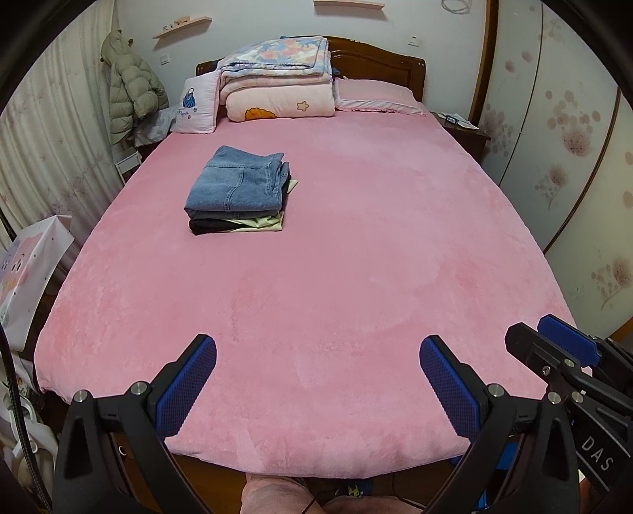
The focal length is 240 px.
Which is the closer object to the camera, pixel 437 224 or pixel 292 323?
pixel 292 323

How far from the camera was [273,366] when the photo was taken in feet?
1.31

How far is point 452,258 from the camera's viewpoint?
0.56m

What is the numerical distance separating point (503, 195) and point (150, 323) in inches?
50.90

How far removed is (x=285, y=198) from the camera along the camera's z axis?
2.261ft

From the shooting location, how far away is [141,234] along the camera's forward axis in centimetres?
62.9

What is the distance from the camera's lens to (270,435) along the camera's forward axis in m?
0.32

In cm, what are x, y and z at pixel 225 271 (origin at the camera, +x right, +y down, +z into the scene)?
(-20.9, 0.7, 53.4)

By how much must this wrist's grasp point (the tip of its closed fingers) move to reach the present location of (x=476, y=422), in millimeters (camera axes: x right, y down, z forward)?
(54, 16, -75)

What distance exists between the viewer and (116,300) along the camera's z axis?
1.567 feet

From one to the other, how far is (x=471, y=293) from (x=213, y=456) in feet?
2.06

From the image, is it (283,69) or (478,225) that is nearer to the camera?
(478,225)

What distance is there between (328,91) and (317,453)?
4.879 ft

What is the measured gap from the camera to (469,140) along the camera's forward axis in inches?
56.23

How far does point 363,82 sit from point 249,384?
1865 mm

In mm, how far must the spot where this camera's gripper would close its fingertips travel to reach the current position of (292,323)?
334

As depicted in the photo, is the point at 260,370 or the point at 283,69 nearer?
the point at 260,370

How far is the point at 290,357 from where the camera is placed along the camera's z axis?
410 millimetres

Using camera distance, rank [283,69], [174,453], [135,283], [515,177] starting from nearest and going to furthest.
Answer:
[174,453], [135,283], [283,69], [515,177]

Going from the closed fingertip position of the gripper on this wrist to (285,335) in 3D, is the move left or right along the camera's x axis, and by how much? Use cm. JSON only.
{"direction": "left", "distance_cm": 5.6}

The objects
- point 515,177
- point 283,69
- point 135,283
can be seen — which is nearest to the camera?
point 135,283

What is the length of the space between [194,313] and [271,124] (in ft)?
3.62

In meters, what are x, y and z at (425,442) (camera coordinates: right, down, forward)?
(0.182, 0.291, 0.299)

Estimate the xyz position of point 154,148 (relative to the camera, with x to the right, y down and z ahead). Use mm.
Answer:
(-1288, -961, 1449)

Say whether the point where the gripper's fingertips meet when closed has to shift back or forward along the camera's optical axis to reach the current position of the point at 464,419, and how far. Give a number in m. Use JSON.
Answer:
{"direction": "back", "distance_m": 0.067}

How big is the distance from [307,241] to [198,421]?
46.4cm

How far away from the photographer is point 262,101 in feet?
3.60
